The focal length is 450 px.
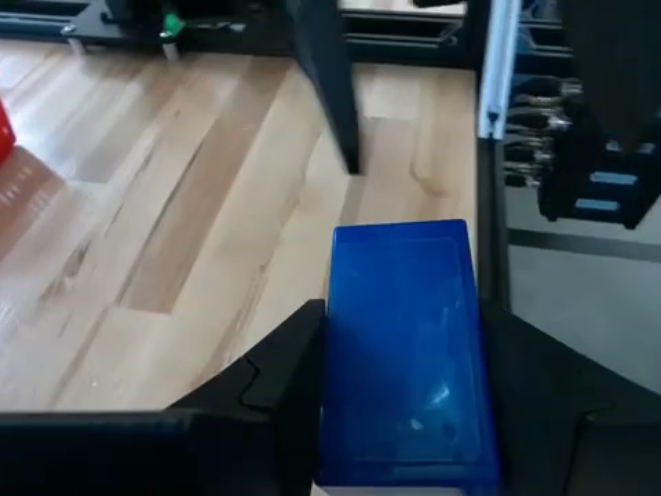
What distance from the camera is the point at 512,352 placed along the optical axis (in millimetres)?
78

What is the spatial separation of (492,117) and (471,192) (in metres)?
0.079

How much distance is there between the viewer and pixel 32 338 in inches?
10.76

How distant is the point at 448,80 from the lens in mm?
420

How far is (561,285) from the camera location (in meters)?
1.264

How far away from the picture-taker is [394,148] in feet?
1.189

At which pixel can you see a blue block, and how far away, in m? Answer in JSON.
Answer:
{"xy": [404, 346], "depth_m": 0.091}

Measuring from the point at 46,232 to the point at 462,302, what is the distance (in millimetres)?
329

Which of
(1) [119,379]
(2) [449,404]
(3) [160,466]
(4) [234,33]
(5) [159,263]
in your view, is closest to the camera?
(3) [160,466]

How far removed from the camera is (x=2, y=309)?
0.945 ft

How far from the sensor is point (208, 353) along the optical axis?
0.848ft

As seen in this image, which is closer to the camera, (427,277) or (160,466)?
(160,466)

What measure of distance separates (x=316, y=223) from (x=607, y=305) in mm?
1214

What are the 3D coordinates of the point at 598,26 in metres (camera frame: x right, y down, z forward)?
(0.061, -0.051, 0.098)

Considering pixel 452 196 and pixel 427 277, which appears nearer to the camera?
pixel 427 277

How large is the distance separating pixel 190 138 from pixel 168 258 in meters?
0.129

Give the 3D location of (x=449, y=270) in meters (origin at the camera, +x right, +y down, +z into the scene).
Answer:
(0.027, 0.005, 0.101)

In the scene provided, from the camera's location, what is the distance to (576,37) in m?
0.112
